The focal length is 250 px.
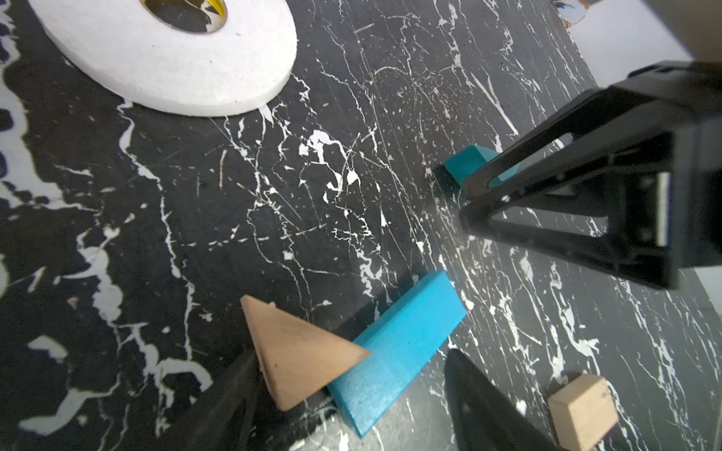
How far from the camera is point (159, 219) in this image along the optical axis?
0.112 meters

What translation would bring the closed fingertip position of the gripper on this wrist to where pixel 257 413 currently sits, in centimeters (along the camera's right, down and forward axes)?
(-4.1, 2.8, 1.3)

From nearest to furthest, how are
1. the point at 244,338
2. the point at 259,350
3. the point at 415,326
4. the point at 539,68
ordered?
the point at 259,350 → the point at 244,338 → the point at 415,326 → the point at 539,68

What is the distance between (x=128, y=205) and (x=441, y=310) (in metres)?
0.162

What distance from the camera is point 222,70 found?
13.4 centimetres

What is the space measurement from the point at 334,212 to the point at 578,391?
223mm

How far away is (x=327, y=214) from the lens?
149 millimetres

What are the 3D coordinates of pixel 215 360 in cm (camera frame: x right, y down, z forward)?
(-5.9, 5.6, 10.7)

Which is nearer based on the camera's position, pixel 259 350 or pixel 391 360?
pixel 259 350

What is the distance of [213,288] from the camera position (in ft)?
0.374

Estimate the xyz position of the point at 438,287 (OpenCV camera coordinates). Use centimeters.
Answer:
(5.0, 3.8, 15.0)

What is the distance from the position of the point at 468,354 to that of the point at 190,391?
0.156m

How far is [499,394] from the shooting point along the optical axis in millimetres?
68

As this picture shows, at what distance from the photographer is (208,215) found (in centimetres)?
12.1

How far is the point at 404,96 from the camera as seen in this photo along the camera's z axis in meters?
0.209

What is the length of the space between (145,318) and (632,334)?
421mm

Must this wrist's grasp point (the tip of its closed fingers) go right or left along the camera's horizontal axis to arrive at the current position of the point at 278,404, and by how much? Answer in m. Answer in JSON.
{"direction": "left", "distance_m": 0.026}

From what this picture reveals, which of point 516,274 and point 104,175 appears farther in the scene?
point 516,274

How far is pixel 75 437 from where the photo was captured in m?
0.085

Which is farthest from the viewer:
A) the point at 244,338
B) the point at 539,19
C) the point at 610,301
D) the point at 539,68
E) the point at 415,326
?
the point at 539,19

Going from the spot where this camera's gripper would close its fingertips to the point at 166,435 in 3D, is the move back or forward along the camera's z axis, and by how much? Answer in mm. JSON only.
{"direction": "back", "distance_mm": 40}

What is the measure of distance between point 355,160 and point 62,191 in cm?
13.8

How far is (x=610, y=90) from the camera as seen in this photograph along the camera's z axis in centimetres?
11.9

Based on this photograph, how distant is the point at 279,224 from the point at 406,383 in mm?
99

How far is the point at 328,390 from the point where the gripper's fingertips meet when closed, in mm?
41

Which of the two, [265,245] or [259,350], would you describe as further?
[265,245]

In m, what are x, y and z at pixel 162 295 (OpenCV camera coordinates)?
(-0.080, 0.030, 0.105)
